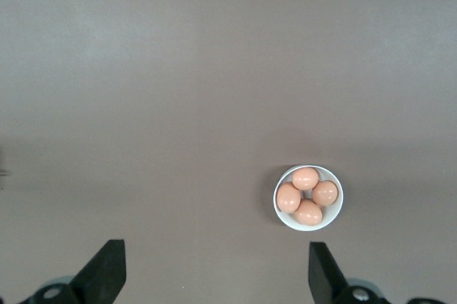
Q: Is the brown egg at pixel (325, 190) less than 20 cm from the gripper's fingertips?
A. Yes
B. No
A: B
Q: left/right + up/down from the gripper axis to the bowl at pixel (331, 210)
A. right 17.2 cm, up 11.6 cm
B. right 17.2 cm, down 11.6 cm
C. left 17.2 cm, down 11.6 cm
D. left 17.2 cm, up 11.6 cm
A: B
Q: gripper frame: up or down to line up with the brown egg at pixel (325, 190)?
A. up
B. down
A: B
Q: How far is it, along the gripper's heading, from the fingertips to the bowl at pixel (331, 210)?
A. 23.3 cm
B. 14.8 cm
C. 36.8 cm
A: C
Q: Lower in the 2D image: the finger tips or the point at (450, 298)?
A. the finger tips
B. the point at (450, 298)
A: B
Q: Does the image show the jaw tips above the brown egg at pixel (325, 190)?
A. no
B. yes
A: A
